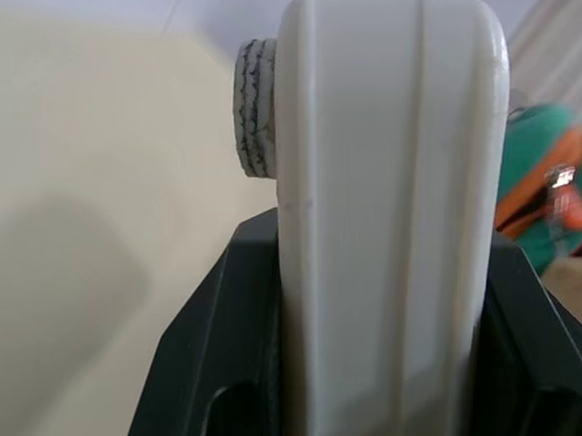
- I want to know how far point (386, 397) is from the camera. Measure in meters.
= 0.066
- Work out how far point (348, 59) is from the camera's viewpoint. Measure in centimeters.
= 6.3
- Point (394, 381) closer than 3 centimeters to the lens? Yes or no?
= no
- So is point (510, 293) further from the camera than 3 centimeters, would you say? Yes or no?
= yes
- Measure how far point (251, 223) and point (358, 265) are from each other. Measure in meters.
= 0.025
